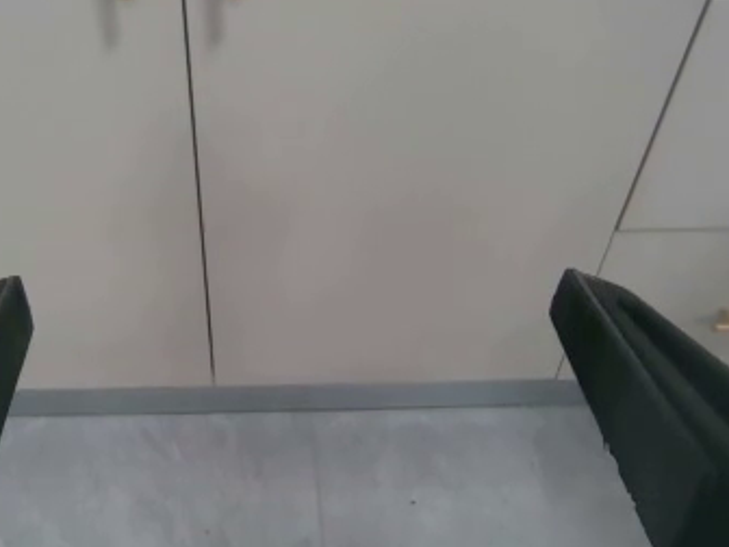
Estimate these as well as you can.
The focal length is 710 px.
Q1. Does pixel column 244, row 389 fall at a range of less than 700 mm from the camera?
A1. no

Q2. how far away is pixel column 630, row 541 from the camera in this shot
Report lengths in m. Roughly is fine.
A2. 0.87

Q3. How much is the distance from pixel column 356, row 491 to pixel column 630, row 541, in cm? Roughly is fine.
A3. 32

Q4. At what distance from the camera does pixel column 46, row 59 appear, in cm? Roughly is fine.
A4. 55

